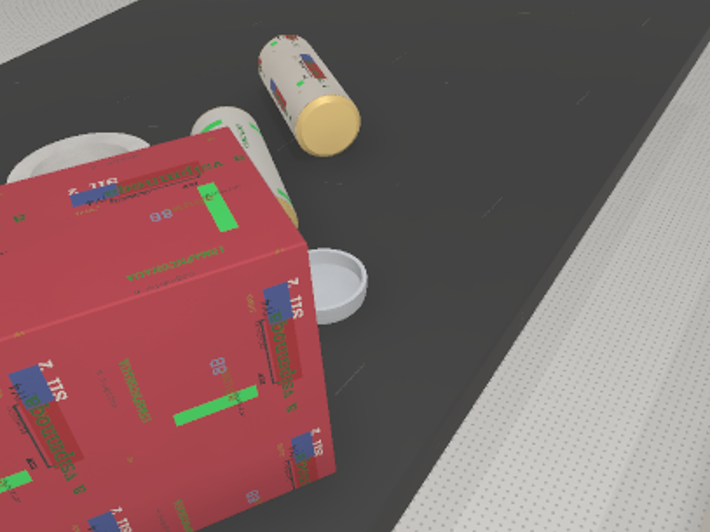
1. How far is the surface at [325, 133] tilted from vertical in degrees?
0
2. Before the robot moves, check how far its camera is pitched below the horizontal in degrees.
40
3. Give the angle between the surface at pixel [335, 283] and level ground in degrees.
0
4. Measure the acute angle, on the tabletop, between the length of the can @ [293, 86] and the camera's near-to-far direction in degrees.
16
